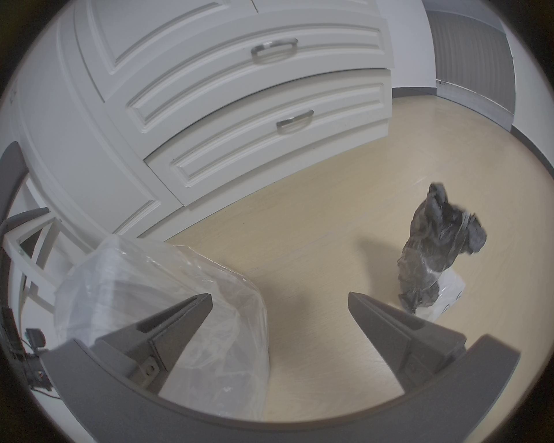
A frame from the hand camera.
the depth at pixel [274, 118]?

Maybe 33.4 centimeters.

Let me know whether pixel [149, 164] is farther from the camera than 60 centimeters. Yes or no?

no

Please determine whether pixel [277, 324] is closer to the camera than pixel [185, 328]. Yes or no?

no

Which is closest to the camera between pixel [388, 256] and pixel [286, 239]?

pixel [388, 256]

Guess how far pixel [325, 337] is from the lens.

Somewhere near 18.9 centimeters.

